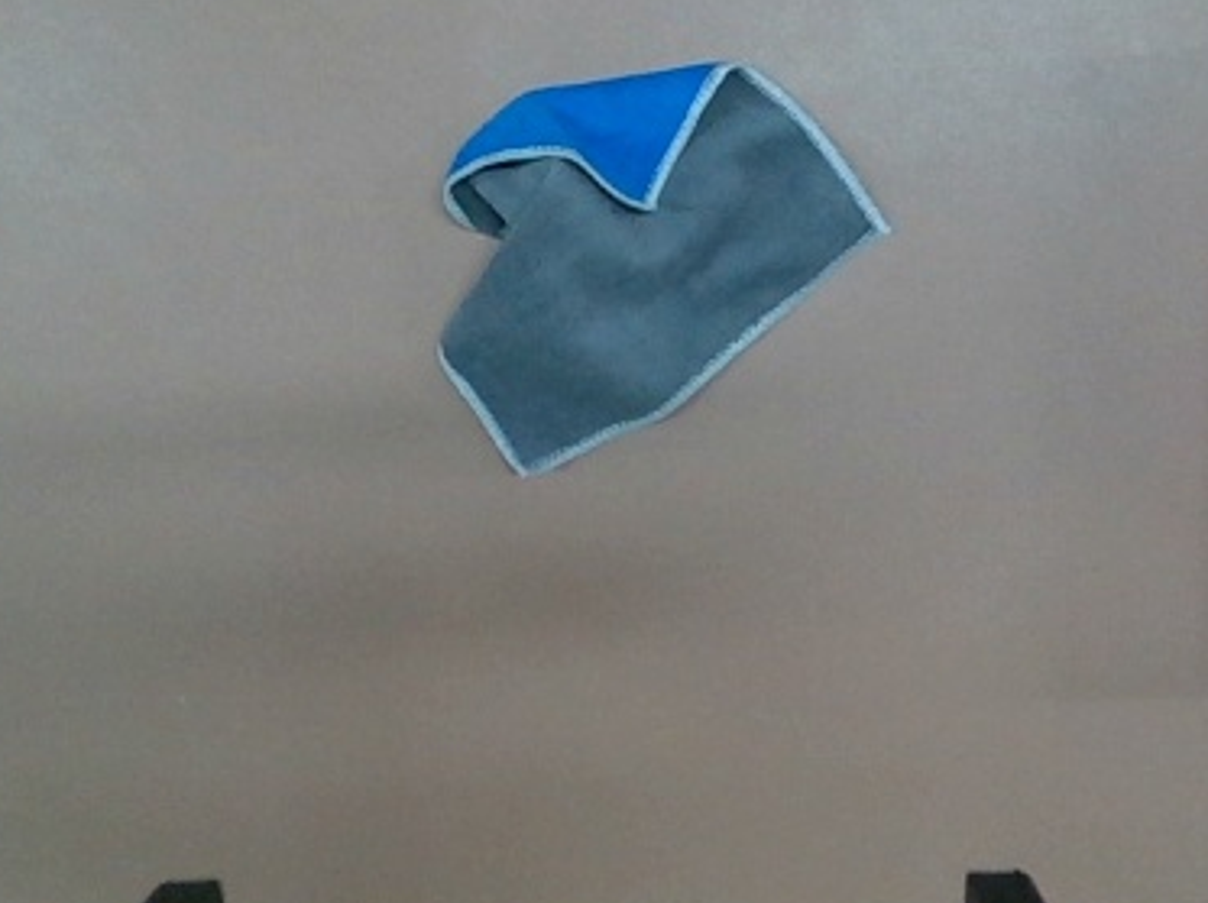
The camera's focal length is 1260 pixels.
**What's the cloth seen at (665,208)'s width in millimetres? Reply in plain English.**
224 mm or so.

